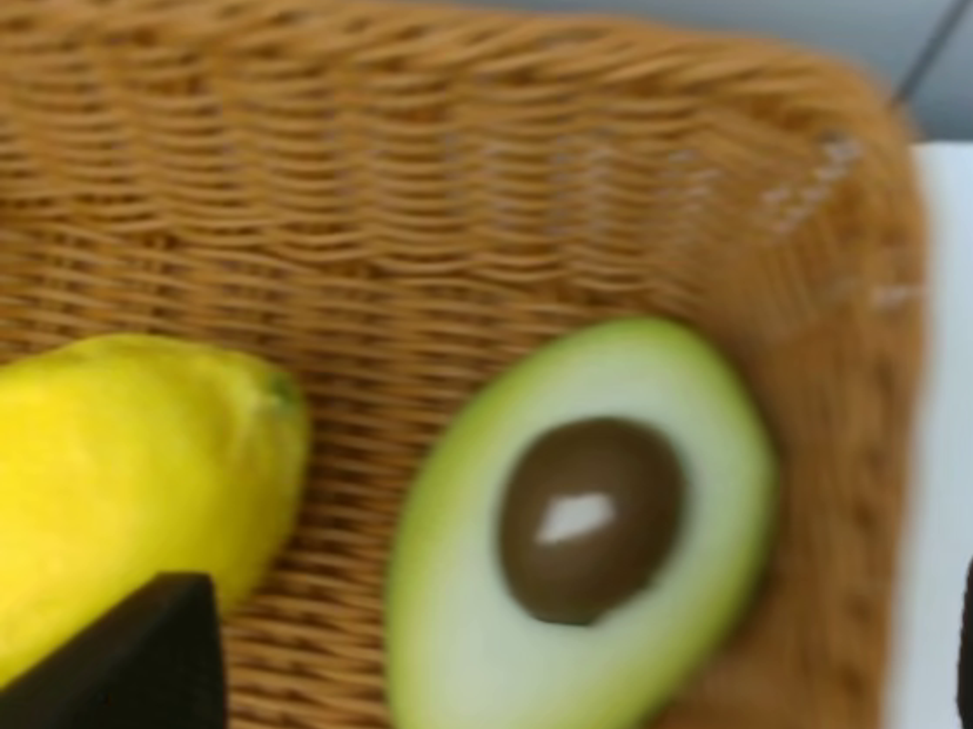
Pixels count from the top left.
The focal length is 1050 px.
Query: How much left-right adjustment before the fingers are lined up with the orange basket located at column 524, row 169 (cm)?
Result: left 1.1 centimeters
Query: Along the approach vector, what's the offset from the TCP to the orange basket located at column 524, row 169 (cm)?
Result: around 12.7 centimeters
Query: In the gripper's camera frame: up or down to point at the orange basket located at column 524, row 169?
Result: up
